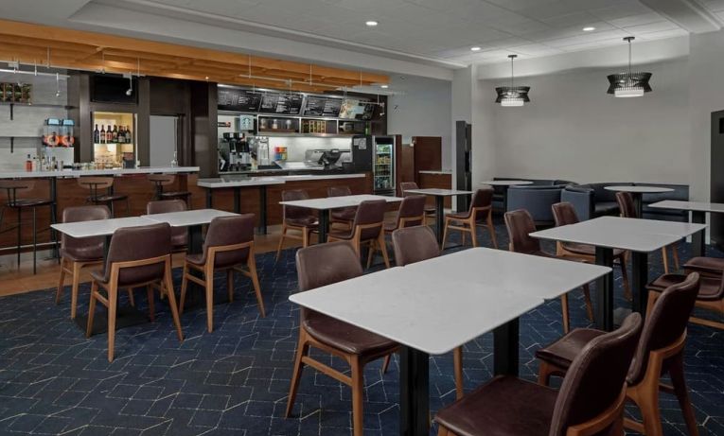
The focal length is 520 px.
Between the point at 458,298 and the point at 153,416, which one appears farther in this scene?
the point at 153,416

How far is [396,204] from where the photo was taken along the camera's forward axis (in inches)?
425

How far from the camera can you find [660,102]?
8.74 metres

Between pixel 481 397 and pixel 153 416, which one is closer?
pixel 481 397

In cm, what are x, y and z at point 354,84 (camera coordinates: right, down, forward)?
(-15, -271, 1057)

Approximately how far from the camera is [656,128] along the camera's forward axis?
8.81m

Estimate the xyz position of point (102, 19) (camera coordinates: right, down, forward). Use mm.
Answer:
(-2906, -2227, 5826)

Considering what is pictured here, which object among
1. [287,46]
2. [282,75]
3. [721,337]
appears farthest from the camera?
[282,75]

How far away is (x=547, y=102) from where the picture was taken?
10.2 meters

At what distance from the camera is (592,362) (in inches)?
55.7

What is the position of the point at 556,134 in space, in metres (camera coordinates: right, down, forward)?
(3.80, -1.62, 10.13)

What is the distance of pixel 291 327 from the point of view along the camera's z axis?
4.10 meters

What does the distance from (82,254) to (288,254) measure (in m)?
2.87

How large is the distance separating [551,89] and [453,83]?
188 cm

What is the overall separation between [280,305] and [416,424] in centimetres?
294

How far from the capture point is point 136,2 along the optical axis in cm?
565

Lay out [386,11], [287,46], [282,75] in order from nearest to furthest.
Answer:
[386,11], [287,46], [282,75]

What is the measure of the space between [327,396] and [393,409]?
387mm

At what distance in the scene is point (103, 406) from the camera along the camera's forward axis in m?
2.82

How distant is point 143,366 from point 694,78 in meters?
7.98

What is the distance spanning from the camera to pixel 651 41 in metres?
8.13

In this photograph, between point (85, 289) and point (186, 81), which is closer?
point (85, 289)

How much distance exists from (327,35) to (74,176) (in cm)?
391
